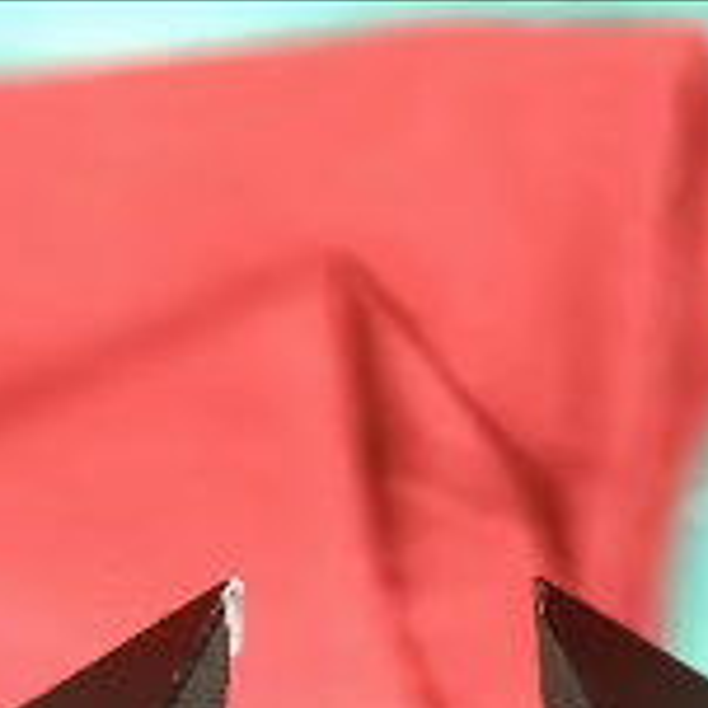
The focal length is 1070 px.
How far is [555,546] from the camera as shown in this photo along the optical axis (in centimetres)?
26.2

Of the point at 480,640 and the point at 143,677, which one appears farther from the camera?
the point at 480,640

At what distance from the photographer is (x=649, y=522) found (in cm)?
25.7

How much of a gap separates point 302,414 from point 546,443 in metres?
0.060

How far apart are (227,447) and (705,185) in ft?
0.425

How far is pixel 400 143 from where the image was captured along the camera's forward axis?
257mm

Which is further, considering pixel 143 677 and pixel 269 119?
pixel 269 119

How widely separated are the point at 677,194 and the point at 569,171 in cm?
2.4

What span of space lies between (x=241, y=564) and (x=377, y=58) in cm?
13.0

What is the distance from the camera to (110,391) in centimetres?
27.9

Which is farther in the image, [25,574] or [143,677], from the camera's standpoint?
[25,574]

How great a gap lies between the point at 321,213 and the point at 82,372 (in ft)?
0.249

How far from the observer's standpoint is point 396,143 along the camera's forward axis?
25.7 centimetres

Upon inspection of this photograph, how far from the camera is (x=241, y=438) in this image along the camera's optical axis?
0.898 feet

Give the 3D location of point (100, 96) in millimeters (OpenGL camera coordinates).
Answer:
(-62, 63, -270)

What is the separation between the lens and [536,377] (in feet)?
0.846

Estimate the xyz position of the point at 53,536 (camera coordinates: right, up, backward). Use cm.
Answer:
(-8.2, -5.0, -28.8)

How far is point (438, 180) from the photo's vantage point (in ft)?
0.841

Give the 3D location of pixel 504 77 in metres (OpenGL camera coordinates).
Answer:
(0.034, 0.062, -0.251)

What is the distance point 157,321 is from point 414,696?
11.8 centimetres

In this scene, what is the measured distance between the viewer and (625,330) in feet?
0.829
